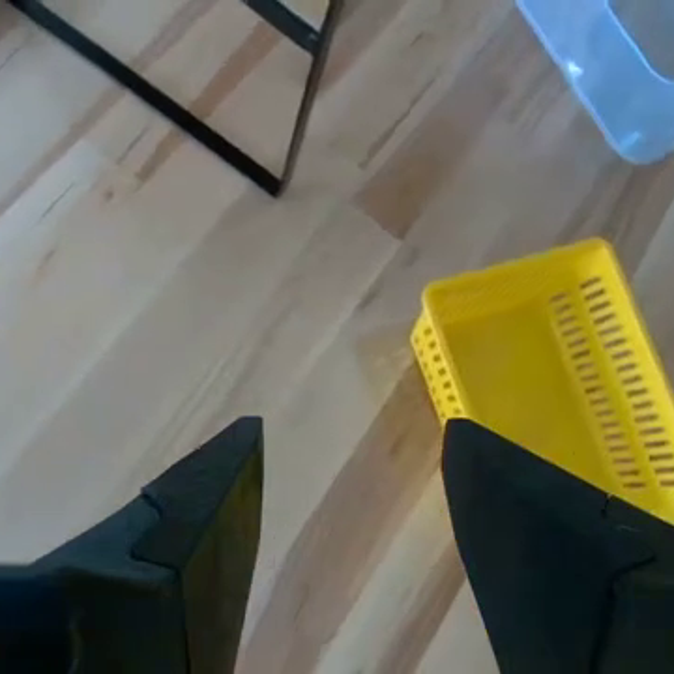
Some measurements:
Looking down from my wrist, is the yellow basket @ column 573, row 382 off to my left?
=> no
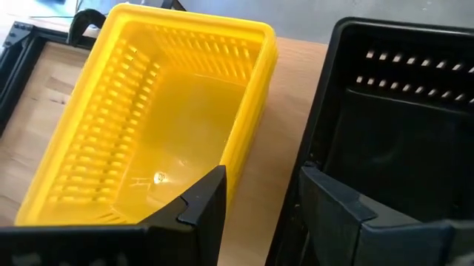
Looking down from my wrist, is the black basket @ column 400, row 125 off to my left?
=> no
